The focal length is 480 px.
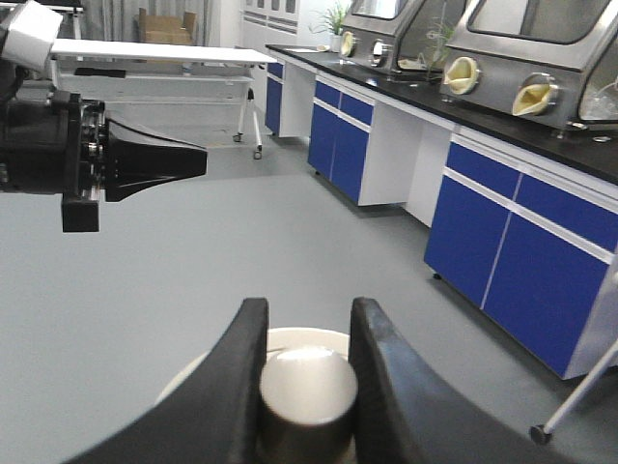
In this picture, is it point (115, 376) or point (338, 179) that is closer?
point (115, 376)

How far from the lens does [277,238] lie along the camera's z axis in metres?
2.394

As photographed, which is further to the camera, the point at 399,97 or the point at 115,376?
the point at 399,97

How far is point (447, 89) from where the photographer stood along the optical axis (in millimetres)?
2116

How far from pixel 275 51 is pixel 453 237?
232.0 centimetres

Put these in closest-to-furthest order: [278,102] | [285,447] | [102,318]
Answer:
1. [285,447]
2. [102,318]
3. [278,102]

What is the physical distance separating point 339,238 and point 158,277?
928 mm

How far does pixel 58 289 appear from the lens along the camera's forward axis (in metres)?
1.845

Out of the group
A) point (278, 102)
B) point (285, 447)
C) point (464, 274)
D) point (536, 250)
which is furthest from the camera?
point (278, 102)

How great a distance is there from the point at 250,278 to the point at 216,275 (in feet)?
0.478

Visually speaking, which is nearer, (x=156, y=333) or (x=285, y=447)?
(x=285, y=447)

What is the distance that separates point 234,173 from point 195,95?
25.88 inches

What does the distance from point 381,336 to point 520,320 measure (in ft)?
5.838

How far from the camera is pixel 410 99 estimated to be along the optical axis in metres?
2.166

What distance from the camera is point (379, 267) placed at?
87.73 inches

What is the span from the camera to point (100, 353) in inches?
60.90

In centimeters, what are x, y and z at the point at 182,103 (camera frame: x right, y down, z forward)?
(-88.6, -81.4, 339.9)

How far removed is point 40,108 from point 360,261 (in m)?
2.013

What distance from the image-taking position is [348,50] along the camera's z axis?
9.779ft

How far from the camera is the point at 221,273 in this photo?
2.045 metres

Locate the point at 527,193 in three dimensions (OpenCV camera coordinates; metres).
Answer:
(0.741, -0.083, 1.608)

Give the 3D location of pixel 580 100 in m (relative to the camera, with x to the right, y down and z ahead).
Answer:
(0.917, -0.397, 1.606)

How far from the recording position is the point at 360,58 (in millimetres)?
2886
